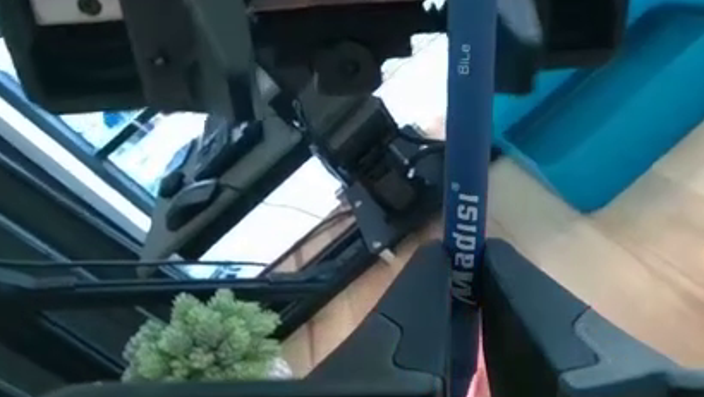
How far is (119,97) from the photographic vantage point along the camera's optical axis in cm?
17.2

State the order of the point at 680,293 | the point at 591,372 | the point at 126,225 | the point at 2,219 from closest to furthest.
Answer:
the point at 591,372 → the point at 680,293 → the point at 2,219 → the point at 126,225

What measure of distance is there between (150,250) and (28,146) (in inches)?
93.89

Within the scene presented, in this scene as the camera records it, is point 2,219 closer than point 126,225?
Yes

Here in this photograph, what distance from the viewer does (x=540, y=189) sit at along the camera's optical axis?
20.30 inches

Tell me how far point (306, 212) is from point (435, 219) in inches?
11.69

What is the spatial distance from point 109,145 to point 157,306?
2970 millimetres

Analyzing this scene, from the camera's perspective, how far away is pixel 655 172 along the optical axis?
0.430 metres

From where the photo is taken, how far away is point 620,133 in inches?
16.26

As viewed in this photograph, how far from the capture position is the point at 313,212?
837mm

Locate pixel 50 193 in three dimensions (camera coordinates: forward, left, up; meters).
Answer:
(2.962, 1.495, 0.032)

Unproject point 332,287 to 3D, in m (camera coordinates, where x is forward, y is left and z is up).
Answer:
(0.630, 0.020, -0.098)

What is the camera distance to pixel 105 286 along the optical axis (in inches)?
23.03

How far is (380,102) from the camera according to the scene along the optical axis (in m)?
0.582

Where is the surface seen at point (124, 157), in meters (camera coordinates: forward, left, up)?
(3.320, 1.282, 0.241)

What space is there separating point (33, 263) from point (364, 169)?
1.141ft

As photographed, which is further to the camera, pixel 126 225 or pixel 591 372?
pixel 126 225

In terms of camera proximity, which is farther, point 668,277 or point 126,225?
point 126,225

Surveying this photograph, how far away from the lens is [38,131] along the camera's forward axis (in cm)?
305.9

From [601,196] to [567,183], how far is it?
0.038m

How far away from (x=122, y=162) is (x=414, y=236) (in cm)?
304.4

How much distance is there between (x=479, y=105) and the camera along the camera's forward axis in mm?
86

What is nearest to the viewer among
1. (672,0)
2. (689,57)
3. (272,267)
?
(689,57)
